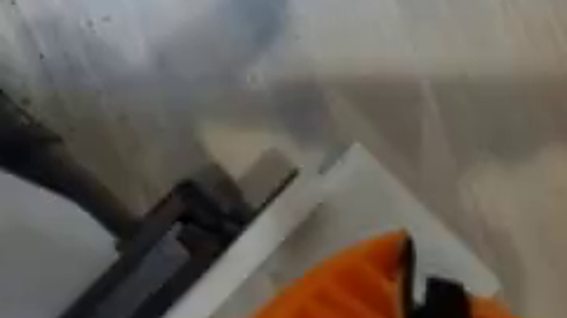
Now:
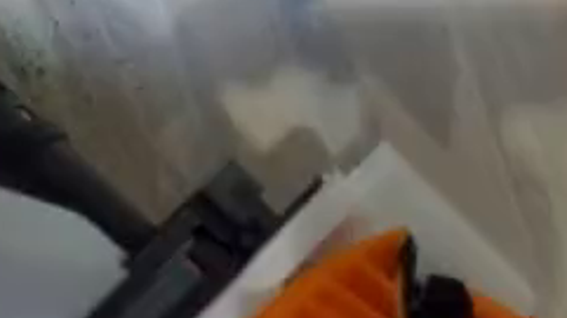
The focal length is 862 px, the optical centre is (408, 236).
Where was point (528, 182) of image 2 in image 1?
[486, 202]
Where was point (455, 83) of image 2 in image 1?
[417, 110]
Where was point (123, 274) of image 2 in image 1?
[116, 256]
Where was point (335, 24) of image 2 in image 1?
[304, 56]
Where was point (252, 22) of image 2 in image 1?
[227, 54]
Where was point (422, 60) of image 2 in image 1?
[386, 89]
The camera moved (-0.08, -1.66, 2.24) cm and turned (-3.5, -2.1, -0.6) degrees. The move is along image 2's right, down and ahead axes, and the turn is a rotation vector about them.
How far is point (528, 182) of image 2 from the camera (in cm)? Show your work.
Same point in image 1: (486, 202)
Lens distortion: small
With the camera's turn undone = (486, 202) rotated by (3.5, 2.1, 0.6) degrees = (519, 150)
Parallax in y = 150 − 182 = -32 px
Pixels from centre = 150 − 236 = -86 px
Depth = (focal length × move down − pixels from centre × move ahead) / parallax = (862 × (-1.66) − (-86) × 2.24) / (-32) = (-1430.92 − (-192.64)) / (-32) = -1238.28 / (-32) = 38.7 cm
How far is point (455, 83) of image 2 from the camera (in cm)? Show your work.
Same point in image 1: (417, 110)
Lens distortion: small
With the camera's turn undone = (417, 110) rotated by (3.5, 2.1, 0.6) degrees = (451, 56)
Parallax in y = 56 − 83 = -27 px
Pixels from centre = 56 − 236 = -180 px
Depth = (focal length × move down − pixels from centre × move ahead) / parallax = (862 × (-1.66) − (-180) × 2.24) / (-27) = (-1430.92 − (-403.2)) / (-27) = -1027.72 / (-27) = 38.1 cm
